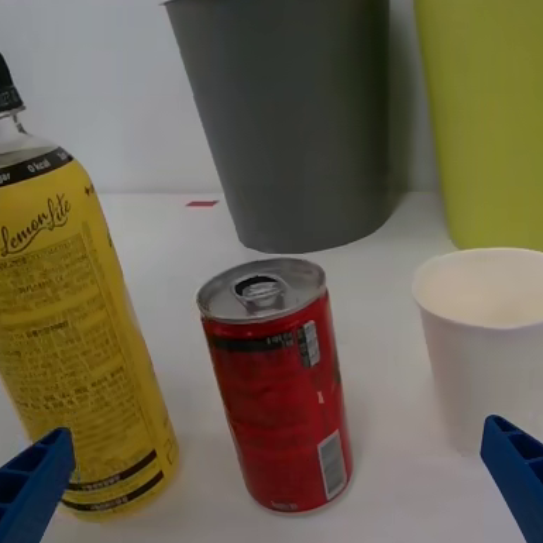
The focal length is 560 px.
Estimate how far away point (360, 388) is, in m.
0.321
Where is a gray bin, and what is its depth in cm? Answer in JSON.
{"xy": [296, 106], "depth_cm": 44.3}
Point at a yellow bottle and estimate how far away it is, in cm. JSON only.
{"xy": [52, 343], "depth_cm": 21.5}
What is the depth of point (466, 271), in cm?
26.6
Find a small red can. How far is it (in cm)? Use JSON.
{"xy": [278, 385], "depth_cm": 21.1}
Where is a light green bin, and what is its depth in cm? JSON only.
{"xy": [523, 76], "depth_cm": 34.8}
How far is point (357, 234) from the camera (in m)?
0.514
